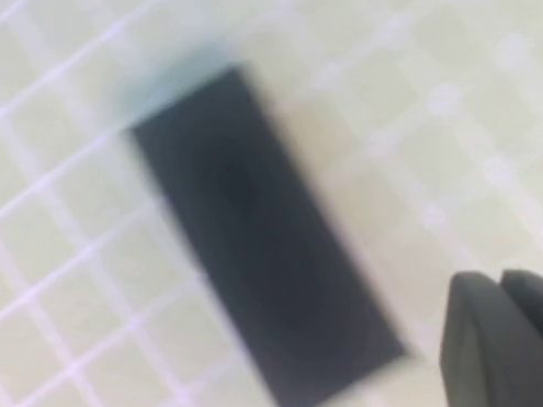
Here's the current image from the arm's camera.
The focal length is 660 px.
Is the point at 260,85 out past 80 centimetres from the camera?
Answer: no
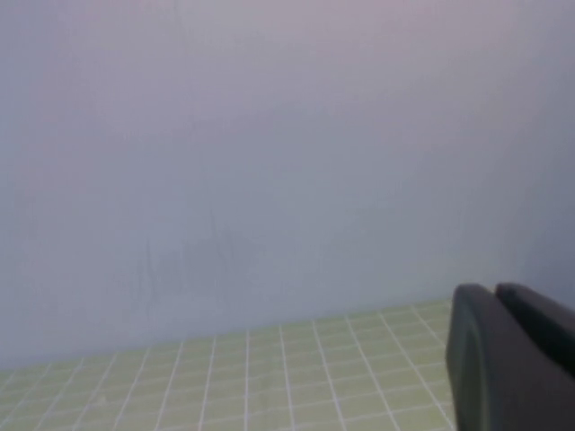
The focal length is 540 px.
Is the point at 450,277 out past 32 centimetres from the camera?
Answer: yes
